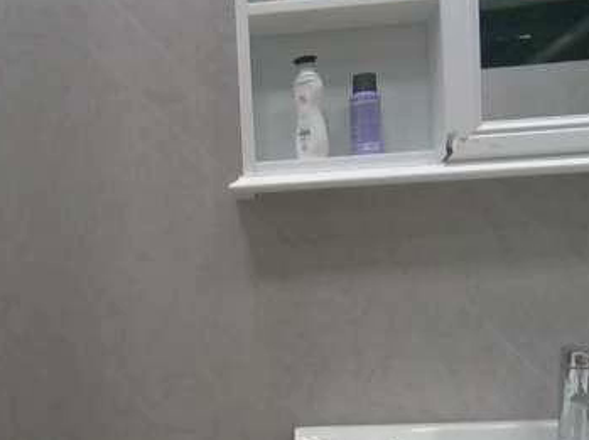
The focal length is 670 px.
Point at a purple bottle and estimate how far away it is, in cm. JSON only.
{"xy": [367, 123], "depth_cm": 93.1}
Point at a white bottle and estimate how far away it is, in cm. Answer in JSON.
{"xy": [314, 145], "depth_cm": 92.4}
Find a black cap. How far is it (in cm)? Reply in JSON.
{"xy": [362, 81], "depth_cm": 93.5}
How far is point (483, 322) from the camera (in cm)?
100.2
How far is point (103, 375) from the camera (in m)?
1.082
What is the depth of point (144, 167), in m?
1.041
